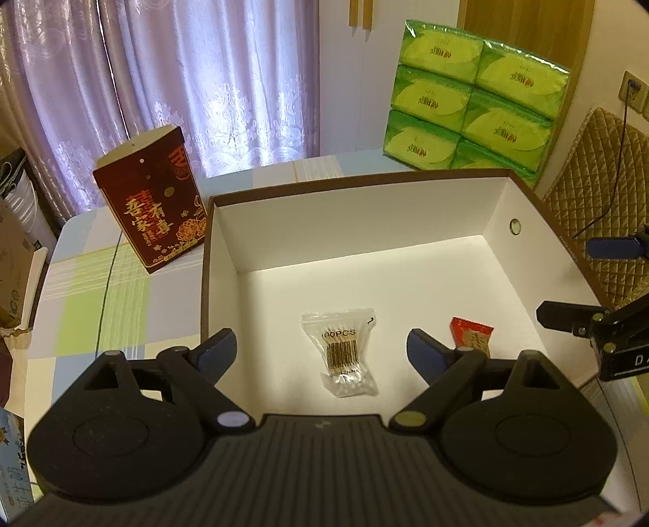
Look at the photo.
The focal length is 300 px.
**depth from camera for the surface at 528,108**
About 12.2 inches.

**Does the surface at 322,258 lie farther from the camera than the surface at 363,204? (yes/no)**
Yes.

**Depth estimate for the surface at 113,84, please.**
About 32.3 inches.

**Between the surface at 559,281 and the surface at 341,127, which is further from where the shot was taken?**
The surface at 341,127.

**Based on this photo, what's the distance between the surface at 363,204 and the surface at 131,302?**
About 11.9 inches.

